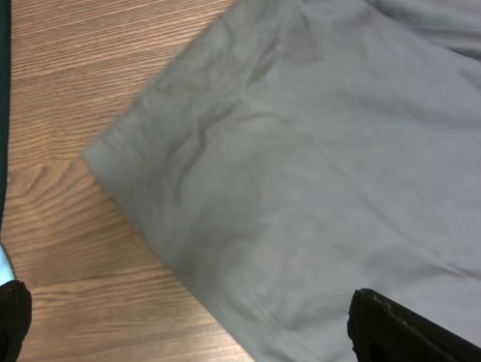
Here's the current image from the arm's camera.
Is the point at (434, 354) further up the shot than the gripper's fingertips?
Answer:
no
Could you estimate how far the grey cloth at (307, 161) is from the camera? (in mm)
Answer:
338
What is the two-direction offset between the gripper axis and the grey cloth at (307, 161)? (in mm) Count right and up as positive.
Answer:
(116, -58)
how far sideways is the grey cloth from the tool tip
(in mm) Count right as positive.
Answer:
116
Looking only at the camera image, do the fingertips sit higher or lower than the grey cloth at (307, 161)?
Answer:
lower
